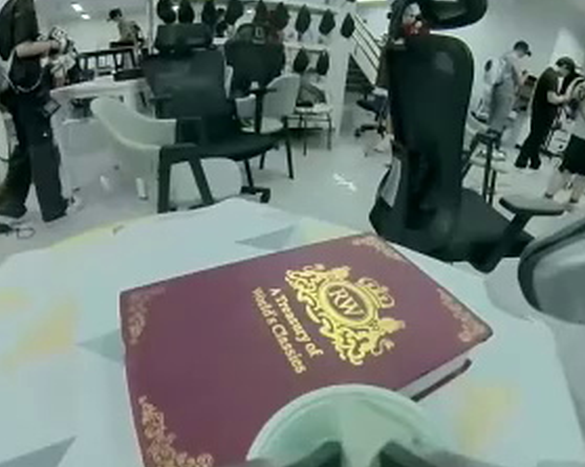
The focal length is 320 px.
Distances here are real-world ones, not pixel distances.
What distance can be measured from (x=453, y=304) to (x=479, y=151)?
2.178m

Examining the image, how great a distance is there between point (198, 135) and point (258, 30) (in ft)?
5.240

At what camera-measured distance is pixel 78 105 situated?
314.7cm

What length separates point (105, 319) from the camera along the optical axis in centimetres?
25.5

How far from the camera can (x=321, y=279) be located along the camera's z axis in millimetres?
230

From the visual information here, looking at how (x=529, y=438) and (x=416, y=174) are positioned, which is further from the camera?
(x=416, y=174)

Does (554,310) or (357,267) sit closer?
(554,310)

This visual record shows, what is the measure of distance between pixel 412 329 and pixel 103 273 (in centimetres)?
29.9

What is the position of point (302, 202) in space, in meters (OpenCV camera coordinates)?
(0.068, -0.214, 2.160)

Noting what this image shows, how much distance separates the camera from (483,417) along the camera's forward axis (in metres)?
0.167

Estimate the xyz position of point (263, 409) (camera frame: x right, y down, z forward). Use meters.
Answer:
(-0.017, 0.085, 0.140)

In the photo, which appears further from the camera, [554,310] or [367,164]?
[367,164]

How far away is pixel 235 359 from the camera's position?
168 millimetres

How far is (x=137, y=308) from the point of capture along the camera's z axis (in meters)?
0.202

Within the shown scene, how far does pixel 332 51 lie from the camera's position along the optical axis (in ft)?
10.775

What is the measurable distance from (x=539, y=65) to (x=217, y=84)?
5.150 m

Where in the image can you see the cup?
(332, 426)

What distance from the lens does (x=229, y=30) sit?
9.074 feet
